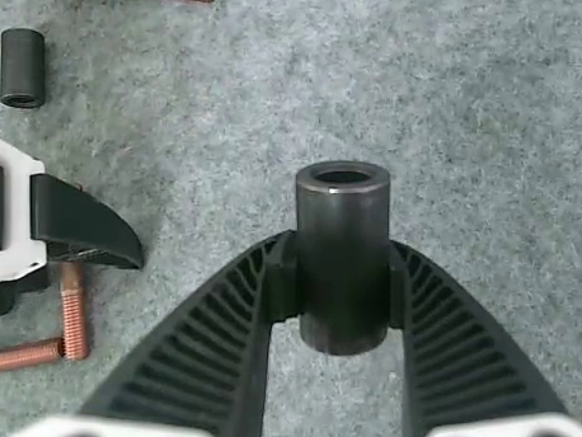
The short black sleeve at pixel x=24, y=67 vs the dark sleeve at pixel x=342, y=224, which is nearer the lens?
dark sleeve
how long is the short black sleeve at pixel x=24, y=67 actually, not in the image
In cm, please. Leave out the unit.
3.7
